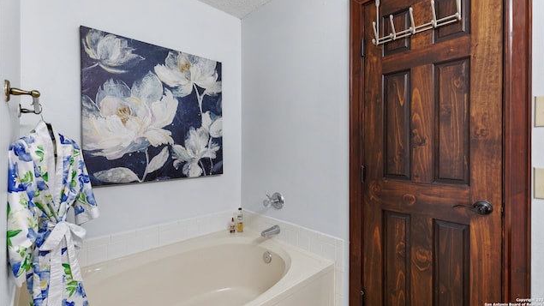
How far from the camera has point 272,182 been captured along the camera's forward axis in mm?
2041

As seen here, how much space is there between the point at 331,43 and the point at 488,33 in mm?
781

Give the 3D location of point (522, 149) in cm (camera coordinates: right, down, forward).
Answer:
(97, -1, 104)

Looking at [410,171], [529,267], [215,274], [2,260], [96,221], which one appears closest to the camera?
[2,260]

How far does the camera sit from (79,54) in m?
1.51

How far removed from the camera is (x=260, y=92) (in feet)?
6.96

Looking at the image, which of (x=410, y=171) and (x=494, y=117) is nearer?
(x=494, y=117)

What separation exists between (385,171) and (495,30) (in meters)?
0.77

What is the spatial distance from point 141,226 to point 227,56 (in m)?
1.45

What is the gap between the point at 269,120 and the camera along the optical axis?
205 cm

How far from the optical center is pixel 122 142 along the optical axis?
1654 millimetres

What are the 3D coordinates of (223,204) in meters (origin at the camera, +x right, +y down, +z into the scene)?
(-0.40, 0.43, 2.21)

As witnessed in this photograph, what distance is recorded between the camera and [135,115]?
1.70 meters

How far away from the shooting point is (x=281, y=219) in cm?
197

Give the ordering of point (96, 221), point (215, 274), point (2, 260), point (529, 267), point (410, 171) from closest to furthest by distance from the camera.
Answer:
point (2, 260) < point (529, 267) < point (410, 171) < point (96, 221) < point (215, 274)

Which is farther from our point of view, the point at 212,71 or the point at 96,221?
the point at 212,71

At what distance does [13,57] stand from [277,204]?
1.59 meters

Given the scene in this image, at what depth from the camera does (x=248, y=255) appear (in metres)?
2.00

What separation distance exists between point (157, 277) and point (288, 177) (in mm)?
1078

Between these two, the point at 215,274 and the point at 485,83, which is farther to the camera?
the point at 215,274

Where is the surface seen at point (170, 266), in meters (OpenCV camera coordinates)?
(-0.68, 0.75, 1.78)

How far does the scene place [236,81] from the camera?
7.48 ft

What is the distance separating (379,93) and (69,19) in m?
1.76
